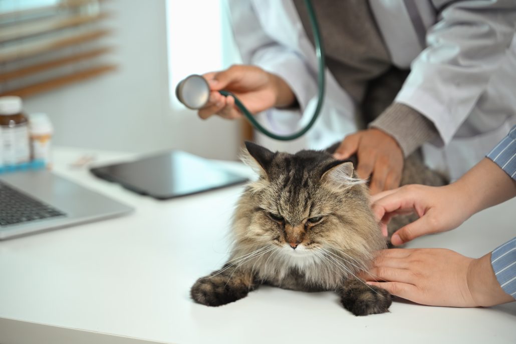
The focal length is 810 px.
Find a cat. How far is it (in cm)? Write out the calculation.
Location: (304, 231)
Edges: (190, 291), (438, 177)
Size in pixels = √((438 - 190)² + (291 - 177)²) = 273 px
True size ≈ 32.8 cm
Distance = focal length × true size / size in pixels = 810 × 32.8 / 273 = 97.3 cm
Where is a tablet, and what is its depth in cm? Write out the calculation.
Location: (169, 175)
Edges: (91, 172), (246, 178)
Size in pixels = √((246 - 91)² + (178 - 172)²) = 155 px
True size ≈ 26.1 cm
Distance = focal length × true size / size in pixels = 810 × 26.1 / 155 = 136.4 cm
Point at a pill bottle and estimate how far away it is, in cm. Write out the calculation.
Location: (40, 137)
Edges: (38, 113), (47, 167)
Size in pixels = √((47 - 38)² + (167 - 113)²) = 55 px
True size ≈ 9.4 cm
Distance = focal length × true size / size in pixels = 810 × 9.4 / 55 = 138.4 cm
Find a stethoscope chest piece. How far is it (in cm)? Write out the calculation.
Location: (193, 91)
Edges: (186, 78), (201, 107)
Size in pixels = √((201 - 186)² + (107 - 78)²) = 33 px
True size ≈ 4.5 cm
Distance = focal length × true size / size in pixels = 810 × 4.5 / 33 = 110.5 cm
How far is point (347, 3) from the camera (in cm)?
125.9
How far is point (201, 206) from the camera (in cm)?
124.7
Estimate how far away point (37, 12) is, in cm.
177.2
